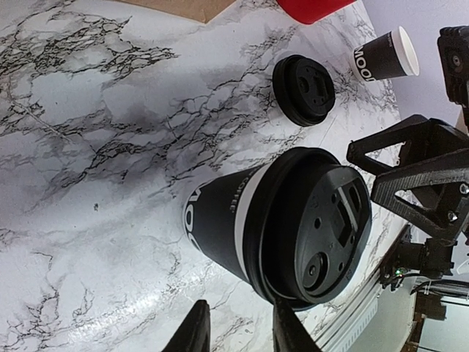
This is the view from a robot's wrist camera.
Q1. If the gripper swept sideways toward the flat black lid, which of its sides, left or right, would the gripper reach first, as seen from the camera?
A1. Left.

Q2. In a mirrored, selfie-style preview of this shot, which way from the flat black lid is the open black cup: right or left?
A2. Left.

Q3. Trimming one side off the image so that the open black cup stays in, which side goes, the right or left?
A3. Left.

